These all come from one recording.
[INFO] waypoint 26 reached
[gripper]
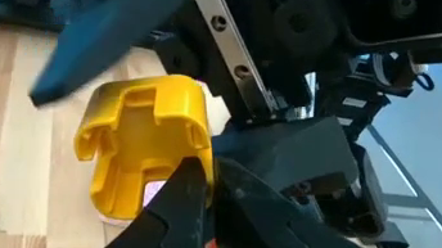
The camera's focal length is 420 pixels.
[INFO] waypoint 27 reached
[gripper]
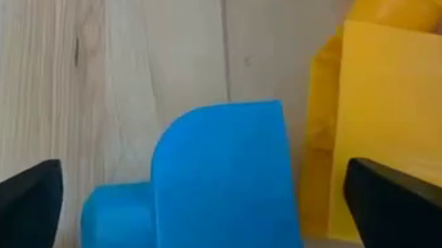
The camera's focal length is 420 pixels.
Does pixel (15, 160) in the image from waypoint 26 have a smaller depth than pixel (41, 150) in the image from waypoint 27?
No.
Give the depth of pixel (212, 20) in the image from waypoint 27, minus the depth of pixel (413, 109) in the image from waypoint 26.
-8.8 ft.
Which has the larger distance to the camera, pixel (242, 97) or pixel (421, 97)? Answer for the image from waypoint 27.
Pixel (242, 97).
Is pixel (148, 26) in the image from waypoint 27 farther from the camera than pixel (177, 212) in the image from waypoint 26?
Yes.
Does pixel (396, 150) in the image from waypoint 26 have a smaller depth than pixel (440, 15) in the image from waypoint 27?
No.
